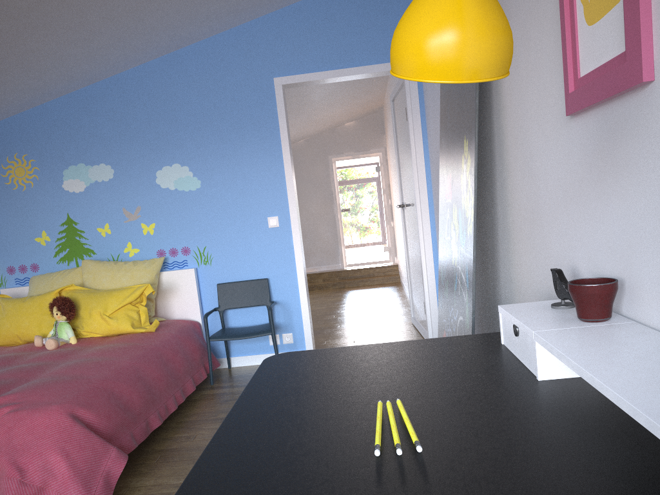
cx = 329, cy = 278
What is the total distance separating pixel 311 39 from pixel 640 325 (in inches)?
143

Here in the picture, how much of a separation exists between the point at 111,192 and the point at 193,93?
3.23ft

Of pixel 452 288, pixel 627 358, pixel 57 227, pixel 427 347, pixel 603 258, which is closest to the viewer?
pixel 627 358

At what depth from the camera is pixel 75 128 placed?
14.2ft

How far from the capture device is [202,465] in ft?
2.95

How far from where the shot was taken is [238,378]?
412cm

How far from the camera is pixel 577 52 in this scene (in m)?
1.24

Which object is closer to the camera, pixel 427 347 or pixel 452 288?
pixel 427 347

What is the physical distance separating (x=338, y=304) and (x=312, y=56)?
4841 mm

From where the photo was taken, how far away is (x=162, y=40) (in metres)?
3.93

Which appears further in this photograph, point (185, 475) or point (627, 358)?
point (185, 475)

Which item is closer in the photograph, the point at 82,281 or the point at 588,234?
the point at 588,234

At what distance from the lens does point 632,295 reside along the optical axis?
1125 mm

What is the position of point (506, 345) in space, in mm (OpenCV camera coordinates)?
(425, 160, 1376)

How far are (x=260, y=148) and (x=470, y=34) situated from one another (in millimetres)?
3770

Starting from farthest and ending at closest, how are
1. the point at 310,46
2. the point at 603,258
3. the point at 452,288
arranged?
the point at 310,46, the point at 452,288, the point at 603,258

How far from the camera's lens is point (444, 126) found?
9.00ft

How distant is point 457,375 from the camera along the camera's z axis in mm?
1207

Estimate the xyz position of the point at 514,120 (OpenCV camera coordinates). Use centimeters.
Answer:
(59, -51, 184)

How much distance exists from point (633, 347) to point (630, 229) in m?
0.28

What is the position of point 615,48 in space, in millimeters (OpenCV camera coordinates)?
(536, -432, 1070)

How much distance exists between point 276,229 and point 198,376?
4.05 feet

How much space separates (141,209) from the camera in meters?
4.36
